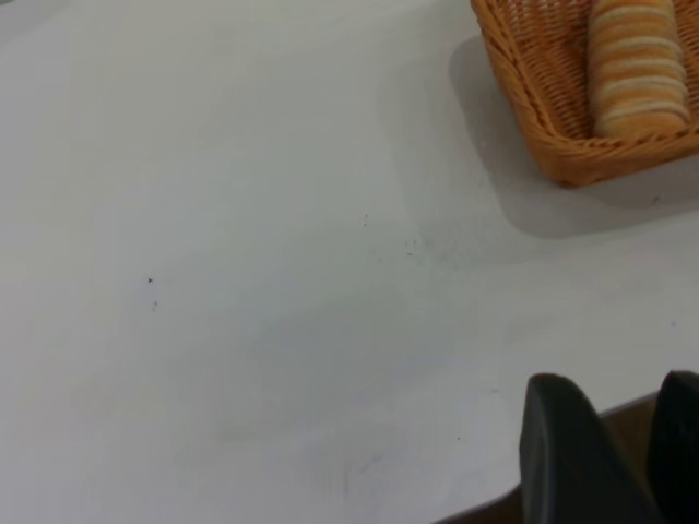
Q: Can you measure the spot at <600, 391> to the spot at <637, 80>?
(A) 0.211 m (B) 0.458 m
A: A
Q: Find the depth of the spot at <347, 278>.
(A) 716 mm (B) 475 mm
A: B
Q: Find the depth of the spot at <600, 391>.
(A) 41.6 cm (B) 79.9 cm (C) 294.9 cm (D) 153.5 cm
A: A
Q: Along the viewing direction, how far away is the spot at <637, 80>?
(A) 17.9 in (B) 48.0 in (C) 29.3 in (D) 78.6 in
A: A
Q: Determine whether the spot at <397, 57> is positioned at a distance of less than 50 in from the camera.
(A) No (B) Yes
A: B
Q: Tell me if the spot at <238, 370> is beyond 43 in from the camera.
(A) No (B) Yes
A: A
